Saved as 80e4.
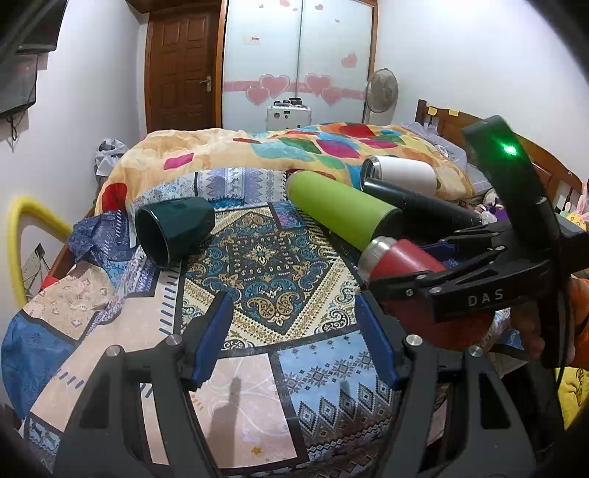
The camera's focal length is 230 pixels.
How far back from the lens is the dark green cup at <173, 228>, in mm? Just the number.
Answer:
202
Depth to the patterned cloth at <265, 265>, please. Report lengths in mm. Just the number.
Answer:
241
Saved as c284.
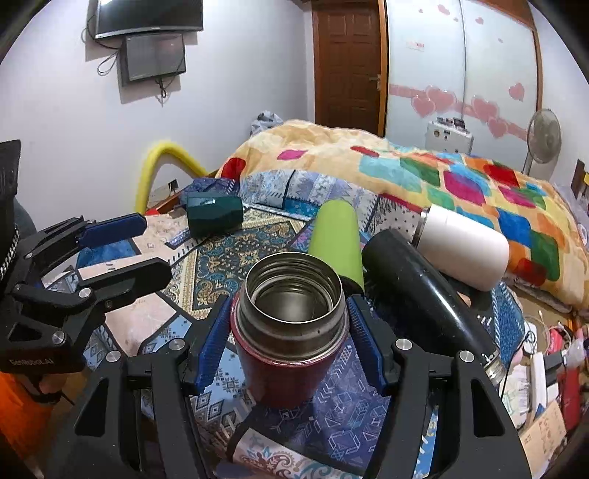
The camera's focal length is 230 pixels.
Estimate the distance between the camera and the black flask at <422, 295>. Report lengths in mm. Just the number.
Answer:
176
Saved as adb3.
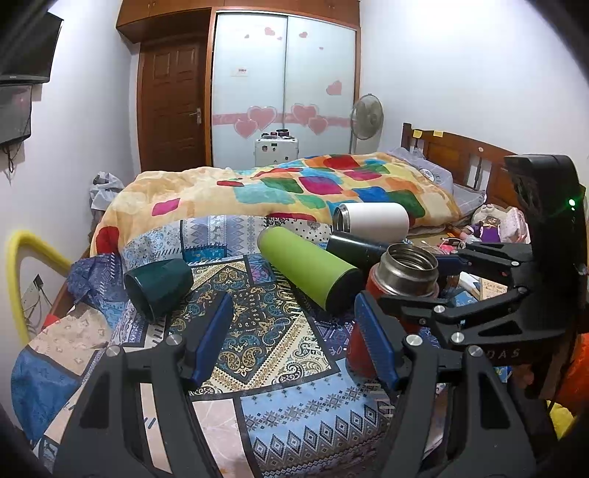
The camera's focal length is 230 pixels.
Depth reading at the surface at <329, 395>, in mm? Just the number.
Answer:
172
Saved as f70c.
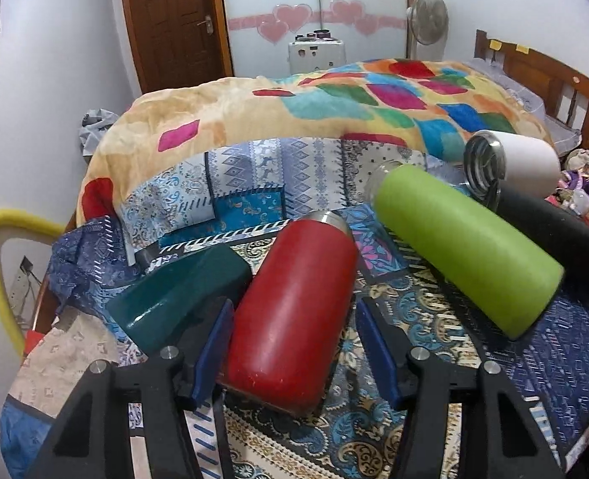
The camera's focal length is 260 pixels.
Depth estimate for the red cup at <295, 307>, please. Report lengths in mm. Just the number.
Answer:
120
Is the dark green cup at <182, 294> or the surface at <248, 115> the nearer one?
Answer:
dark green cup at <182, 294>
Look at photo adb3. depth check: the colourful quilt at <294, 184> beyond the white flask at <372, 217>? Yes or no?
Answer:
Yes
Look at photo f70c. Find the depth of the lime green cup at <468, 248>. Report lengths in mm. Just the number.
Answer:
142
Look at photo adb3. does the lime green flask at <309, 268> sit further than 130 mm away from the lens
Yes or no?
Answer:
Yes
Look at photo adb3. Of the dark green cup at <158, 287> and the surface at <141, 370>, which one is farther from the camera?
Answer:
dark green cup at <158, 287>
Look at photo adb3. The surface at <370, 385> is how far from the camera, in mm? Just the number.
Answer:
177
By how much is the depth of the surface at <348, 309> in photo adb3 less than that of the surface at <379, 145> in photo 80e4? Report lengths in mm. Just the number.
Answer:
646
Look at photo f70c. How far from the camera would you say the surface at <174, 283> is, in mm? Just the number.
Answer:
128
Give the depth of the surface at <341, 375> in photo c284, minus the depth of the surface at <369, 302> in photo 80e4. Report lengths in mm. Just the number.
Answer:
75
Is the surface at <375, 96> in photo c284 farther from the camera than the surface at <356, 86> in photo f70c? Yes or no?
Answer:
Yes
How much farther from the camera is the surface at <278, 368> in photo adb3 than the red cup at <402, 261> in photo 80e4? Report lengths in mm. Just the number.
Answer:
34
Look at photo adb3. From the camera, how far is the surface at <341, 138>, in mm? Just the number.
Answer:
2223
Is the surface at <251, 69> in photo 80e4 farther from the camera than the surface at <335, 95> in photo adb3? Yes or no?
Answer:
No
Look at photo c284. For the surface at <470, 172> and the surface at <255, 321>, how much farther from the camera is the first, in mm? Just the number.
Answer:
515
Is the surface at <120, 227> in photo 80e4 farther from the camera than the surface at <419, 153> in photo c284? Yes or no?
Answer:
No
